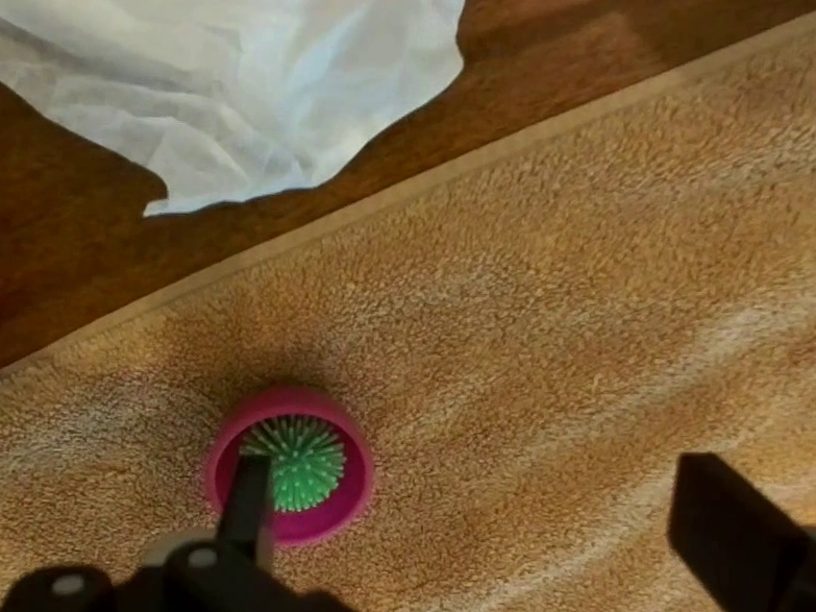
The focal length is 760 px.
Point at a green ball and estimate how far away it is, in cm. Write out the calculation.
Position in the image: (298, 441)
Opposite edges: (273, 418), (324, 500)
Span in pixels = √((324 - 273)² + (500 - 418)²) = 97 px
Real span ≈ 3.5 cm
Distance = focal length × real span / span in pixels = 760 × 3.5 / 97 = 27.4 cm
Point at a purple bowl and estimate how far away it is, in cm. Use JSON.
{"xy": [302, 528], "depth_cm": 28.0}
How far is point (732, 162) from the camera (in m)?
0.266
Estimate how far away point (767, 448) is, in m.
0.322
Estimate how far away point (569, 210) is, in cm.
27.0
